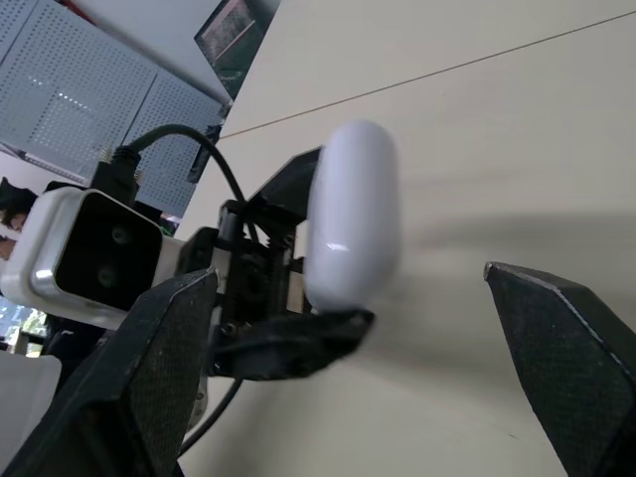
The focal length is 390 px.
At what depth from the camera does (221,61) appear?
110.3 cm

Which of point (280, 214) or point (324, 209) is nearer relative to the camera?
point (324, 209)

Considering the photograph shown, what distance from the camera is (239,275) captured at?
0.172m

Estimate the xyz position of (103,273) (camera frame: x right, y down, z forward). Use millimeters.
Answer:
(-82, 13, 147)

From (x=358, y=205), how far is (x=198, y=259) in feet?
0.311

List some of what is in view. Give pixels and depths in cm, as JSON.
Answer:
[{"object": "case", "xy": [352, 214], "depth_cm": 9.6}]

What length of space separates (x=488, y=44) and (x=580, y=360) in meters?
0.277

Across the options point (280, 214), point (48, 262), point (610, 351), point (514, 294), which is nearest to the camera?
point (610, 351)

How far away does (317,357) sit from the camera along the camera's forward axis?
0.111 meters

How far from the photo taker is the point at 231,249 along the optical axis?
0.174 metres

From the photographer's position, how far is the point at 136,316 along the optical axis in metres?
0.070

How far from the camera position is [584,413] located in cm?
6.6

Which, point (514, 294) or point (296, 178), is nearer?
point (514, 294)

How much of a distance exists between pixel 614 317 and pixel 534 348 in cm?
1.8

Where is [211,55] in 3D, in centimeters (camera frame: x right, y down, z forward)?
(-31.4, -53.7, 111.7)

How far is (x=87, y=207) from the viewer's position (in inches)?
5.69

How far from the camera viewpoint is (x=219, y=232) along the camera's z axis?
0.179 m

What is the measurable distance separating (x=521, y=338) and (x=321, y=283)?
0.048 m
